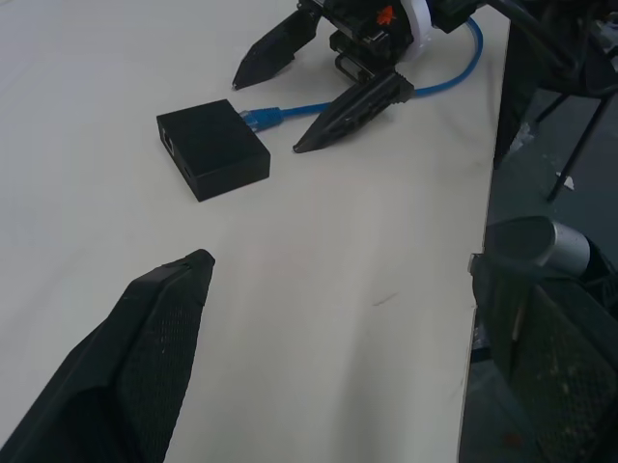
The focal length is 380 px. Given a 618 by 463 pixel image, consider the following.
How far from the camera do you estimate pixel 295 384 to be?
0.515 ft

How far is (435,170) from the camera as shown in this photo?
0.805ft

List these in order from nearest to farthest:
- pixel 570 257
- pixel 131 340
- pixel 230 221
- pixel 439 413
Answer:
pixel 131 340, pixel 439 413, pixel 230 221, pixel 570 257

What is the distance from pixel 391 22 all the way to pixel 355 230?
125 millimetres

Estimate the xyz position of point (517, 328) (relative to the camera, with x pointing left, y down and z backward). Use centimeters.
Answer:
(-4.3, 2.0, -7.8)

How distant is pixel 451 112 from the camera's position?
11.19 inches

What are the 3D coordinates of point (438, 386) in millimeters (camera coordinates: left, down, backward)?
(-56, 67, -165)

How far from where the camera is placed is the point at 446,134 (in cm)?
26.8

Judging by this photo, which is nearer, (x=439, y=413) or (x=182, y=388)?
(x=182, y=388)

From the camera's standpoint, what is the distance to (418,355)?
17.3cm

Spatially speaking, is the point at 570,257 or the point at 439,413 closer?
the point at 439,413

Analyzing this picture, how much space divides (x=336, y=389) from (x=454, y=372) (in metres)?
0.055

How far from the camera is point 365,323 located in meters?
0.178

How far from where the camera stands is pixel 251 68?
26.2 cm

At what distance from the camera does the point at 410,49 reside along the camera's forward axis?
23.5 centimetres

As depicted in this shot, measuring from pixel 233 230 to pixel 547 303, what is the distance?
155mm

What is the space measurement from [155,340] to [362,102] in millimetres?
200

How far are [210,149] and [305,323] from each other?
0.108 meters

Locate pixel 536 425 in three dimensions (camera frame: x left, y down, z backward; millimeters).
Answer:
(-42, 36, -70)

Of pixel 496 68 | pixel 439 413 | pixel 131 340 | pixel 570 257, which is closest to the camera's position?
pixel 131 340

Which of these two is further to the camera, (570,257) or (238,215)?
(570,257)

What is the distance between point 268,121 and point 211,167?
6.1 cm

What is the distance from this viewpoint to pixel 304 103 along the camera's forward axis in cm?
26.7
